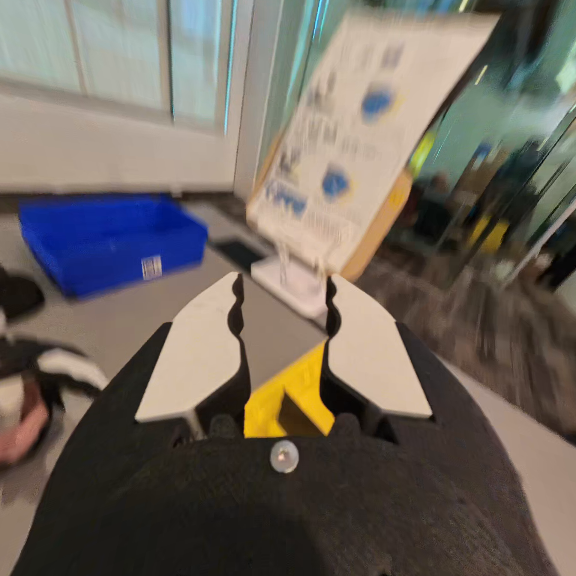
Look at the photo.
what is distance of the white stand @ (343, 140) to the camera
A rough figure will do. Around 47 cm
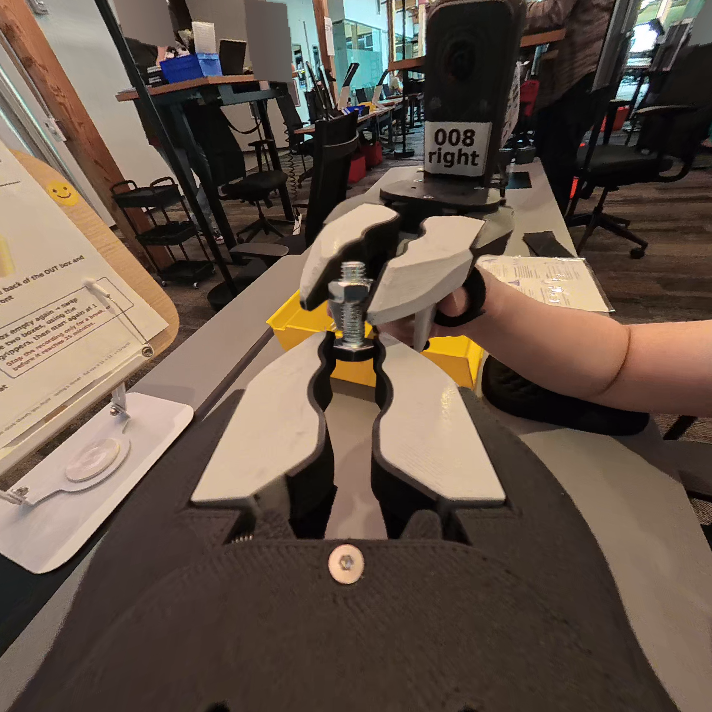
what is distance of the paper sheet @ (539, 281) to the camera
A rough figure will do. Around 61 cm
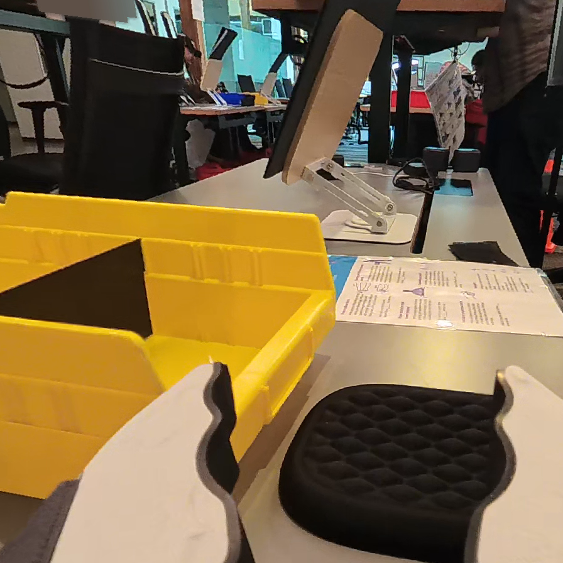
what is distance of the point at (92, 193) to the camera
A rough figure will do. Around 117 cm
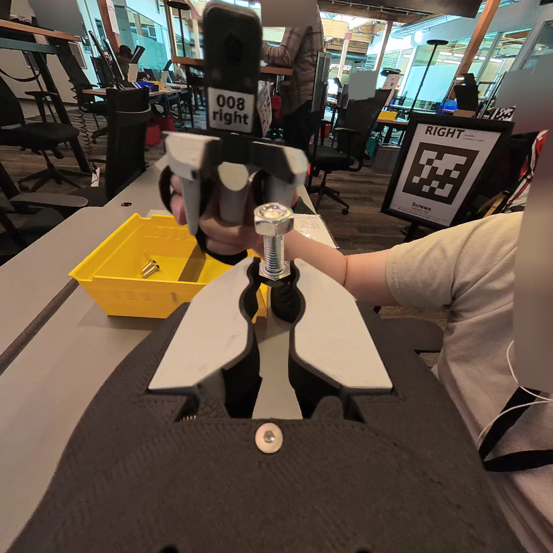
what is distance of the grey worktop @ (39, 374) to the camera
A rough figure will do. Around 32 cm
